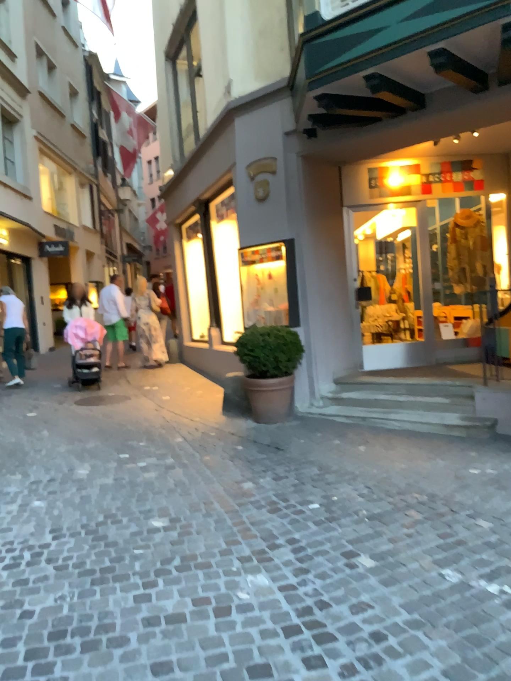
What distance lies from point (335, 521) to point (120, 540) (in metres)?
1.22

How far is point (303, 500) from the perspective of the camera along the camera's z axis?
3652 millimetres

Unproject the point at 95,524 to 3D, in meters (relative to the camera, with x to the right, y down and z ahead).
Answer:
(-0.95, 1.14, 3.40)

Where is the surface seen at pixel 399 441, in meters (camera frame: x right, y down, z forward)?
(1.27, 0.95, 5.00)

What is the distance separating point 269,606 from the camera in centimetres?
244

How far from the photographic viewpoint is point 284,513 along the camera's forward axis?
345cm

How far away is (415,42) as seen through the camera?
166 inches

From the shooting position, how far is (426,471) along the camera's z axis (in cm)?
411

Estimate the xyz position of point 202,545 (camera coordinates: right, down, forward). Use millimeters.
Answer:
(-280, 1140, 3062)

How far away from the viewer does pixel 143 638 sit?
226cm

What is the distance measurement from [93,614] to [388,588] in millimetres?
1294

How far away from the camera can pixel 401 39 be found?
425 centimetres

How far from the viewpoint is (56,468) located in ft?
14.9

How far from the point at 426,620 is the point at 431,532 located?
2.81 ft

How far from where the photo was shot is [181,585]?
265 centimetres
